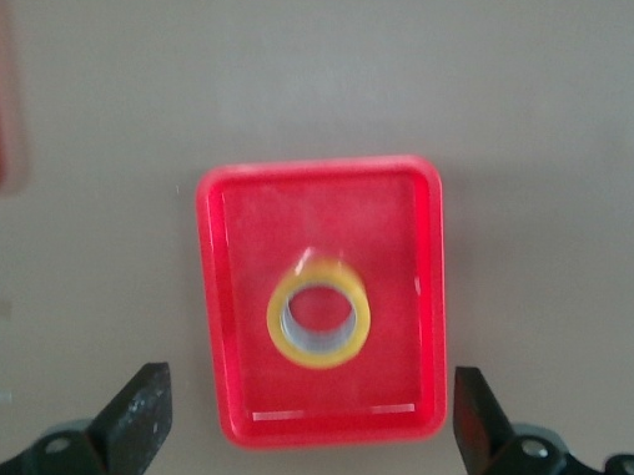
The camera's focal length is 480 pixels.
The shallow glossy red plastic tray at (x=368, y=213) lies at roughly 55 cm from the camera.
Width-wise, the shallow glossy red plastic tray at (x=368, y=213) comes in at 27 cm.
